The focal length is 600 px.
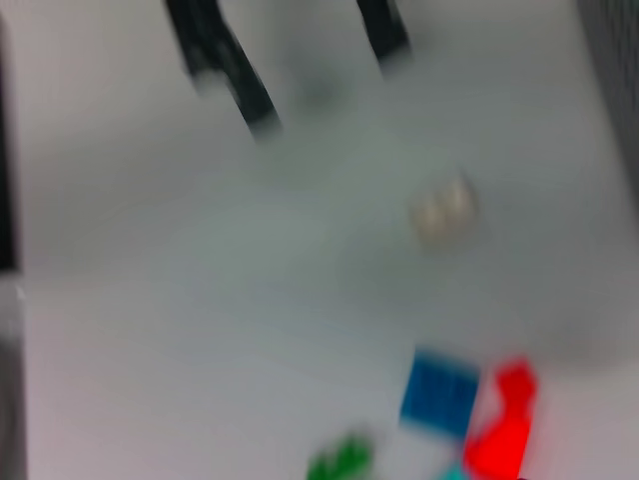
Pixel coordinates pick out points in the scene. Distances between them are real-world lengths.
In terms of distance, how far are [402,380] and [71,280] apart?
0.181 metres

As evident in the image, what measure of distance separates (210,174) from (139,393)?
0.120 meters

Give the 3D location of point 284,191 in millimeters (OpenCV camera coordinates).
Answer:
(-22, -28, 326)

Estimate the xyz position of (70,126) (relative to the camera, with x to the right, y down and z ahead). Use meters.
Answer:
(-0.144, -0.066, 0.346)

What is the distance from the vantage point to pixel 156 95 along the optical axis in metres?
0.346

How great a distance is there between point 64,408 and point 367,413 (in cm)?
15.2

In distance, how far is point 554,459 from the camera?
0.283 m

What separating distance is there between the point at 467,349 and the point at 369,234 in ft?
0.248

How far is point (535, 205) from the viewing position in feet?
1.028

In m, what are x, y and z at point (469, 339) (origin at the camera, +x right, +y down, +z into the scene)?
(0.071, 0.048, 0.300)

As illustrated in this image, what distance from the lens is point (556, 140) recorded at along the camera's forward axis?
12.60 inches

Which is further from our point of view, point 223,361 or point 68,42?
point 68,42

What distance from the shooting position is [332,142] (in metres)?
0.330

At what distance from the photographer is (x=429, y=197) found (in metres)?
0.319

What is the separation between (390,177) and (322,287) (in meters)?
0.069

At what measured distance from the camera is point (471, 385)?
291mm

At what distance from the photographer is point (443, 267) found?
30.9 centimetres

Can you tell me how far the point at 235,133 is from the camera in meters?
0.336

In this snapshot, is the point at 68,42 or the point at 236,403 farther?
the point at 68,42

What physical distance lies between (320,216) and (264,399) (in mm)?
98
